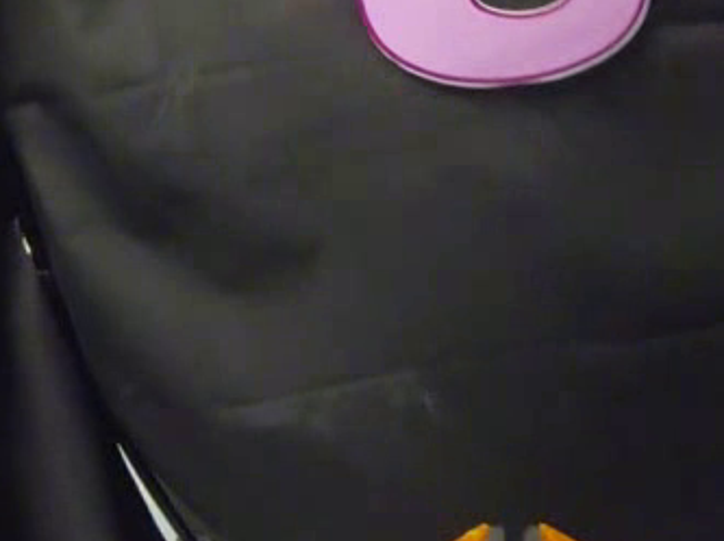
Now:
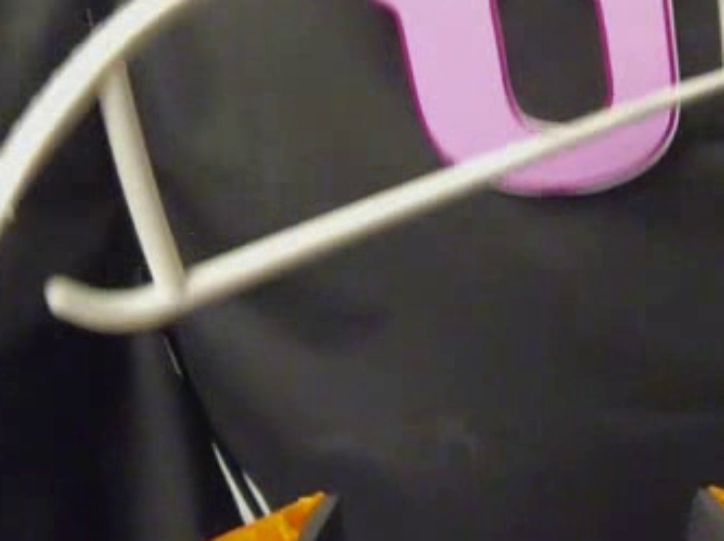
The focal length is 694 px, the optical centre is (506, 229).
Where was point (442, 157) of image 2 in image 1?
[383, 51]
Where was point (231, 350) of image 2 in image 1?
[131, 304]
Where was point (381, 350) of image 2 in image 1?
[322, 288]
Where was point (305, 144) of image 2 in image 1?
[231, 40]
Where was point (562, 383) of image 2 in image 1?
[531, 309]
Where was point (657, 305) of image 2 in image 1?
[630, 207]
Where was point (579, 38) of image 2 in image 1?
out of view
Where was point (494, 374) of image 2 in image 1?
[455, 305]
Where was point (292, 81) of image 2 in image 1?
out of view
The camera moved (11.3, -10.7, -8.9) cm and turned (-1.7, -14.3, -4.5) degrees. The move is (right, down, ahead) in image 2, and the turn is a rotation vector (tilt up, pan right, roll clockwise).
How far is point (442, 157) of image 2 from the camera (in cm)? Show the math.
In image 1: (383, 51)
Lens distortion: too large to triangulate
Depth by eye ≈ 61.5 cm
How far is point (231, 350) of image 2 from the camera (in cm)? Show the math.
In image 1: (131, 304)
Lens distortion: too large to triangulate
Depth by eye ≈ 69.3 cm
